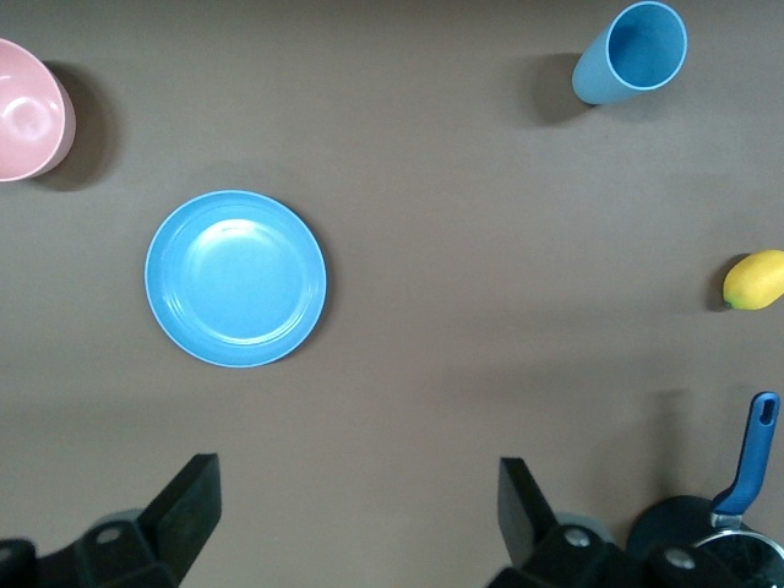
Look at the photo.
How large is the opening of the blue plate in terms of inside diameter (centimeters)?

~18.6 cm

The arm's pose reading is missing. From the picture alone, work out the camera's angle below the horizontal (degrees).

~82 degrees

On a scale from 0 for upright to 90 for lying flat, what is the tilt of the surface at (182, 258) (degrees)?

~77 degrees

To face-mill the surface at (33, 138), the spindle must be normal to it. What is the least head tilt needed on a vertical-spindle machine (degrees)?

~6 degrees

